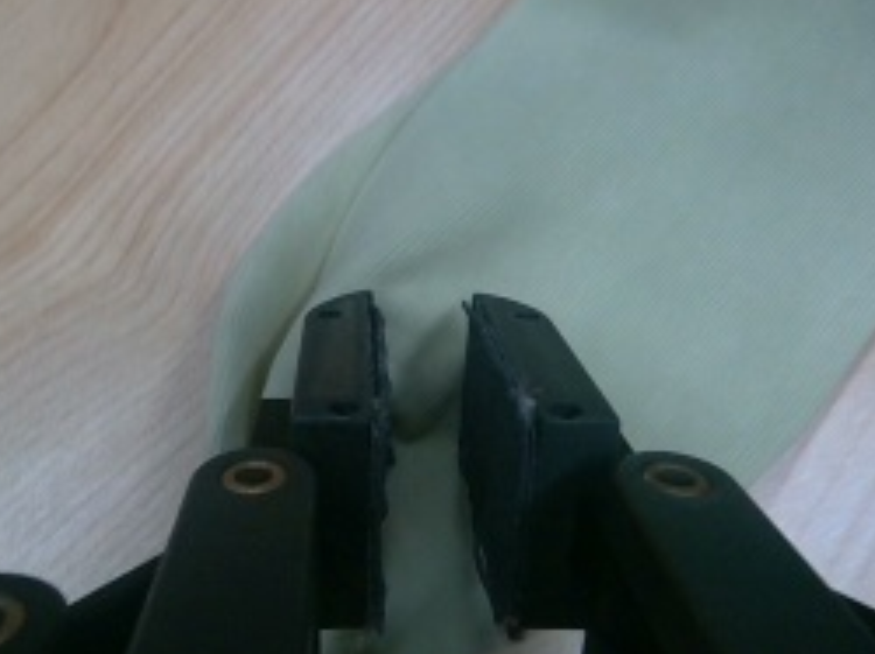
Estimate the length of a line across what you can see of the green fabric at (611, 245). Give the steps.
True size ≈ 7.3 cm
Edges: (454, 68), (788, 445)
Size in pixels = √((788 − 454)² + (445 − 68)²) = 504 px
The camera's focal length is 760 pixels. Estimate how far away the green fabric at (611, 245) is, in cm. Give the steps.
Distance from the camera = focal length × true size ÷ size in pixels = 760 × 7.3 ÷ 504 = 11.0 cm
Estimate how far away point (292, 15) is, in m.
0.146
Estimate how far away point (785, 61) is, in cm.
11.9
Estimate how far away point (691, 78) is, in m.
0.118
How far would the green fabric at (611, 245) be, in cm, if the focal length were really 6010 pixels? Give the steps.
Distance from the camera = focal length × true size ÷ size in pixels = 6010 × 7.3 ÷ 504 = 87.0 cm
